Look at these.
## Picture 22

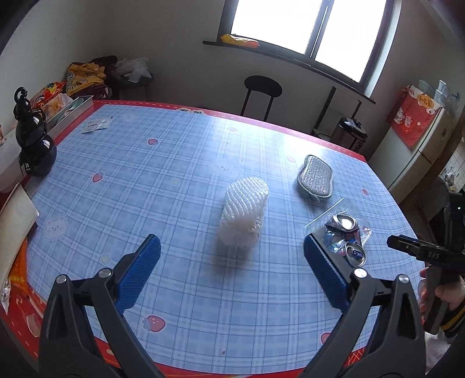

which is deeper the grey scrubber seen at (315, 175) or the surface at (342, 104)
the surface at (342, 104)
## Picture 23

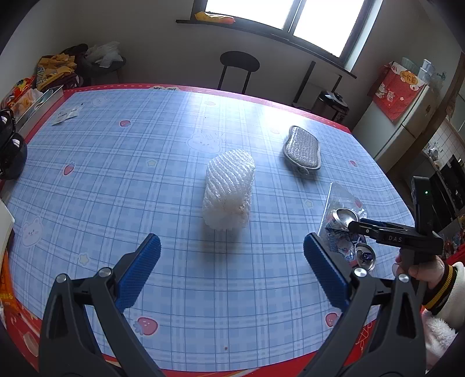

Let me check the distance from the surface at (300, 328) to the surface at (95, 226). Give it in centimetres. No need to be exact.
about 31 cm
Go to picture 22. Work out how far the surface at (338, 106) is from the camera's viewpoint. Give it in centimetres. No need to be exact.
about 125 cm
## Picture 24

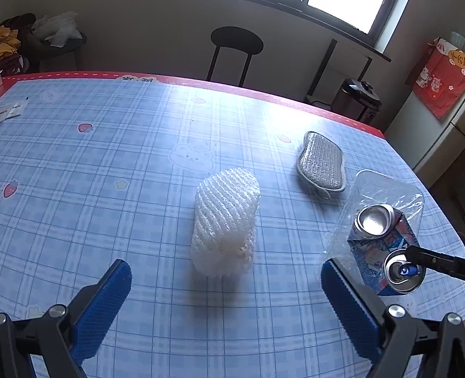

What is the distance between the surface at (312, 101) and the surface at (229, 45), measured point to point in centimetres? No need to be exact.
about 71 cm
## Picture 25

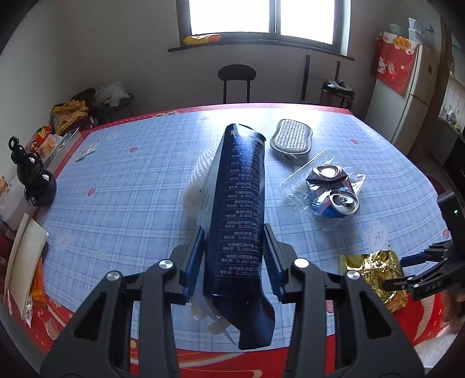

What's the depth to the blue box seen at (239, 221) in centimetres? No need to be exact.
about 10 cm
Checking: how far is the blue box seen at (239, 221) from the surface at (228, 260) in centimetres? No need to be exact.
about 2 cm
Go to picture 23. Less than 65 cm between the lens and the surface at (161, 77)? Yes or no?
no
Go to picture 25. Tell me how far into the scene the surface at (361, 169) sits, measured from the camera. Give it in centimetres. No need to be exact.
about 34 cm
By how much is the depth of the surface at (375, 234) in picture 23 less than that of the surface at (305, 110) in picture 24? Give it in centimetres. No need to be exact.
36 cm
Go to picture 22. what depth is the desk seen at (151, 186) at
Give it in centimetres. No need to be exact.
about 31 cm
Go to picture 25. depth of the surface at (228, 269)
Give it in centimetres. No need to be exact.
about 8 cm
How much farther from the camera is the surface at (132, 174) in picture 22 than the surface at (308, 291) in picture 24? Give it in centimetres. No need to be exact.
7 cm
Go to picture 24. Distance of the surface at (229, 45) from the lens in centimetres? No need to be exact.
about 97 cm
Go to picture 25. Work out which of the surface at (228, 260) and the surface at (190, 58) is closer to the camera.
the surface at (228, 260)
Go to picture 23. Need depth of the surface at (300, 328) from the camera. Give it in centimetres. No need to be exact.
about 17 cm
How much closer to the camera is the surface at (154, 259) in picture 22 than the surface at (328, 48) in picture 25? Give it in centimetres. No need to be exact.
101 cm
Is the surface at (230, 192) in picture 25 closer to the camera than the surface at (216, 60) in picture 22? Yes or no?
yes
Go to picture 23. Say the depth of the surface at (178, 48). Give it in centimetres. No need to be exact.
about 87 cm
